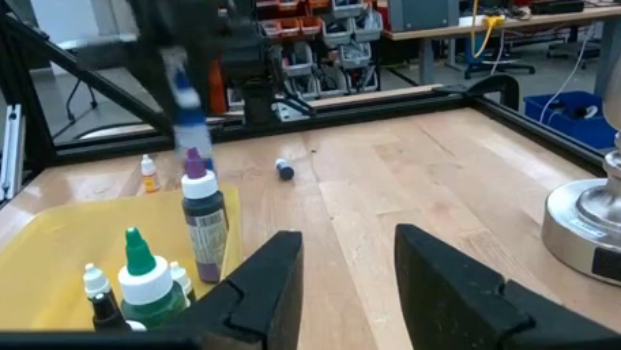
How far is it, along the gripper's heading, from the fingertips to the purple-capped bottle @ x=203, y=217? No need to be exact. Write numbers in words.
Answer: twenty-two centimetres
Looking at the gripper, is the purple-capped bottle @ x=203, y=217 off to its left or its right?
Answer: left
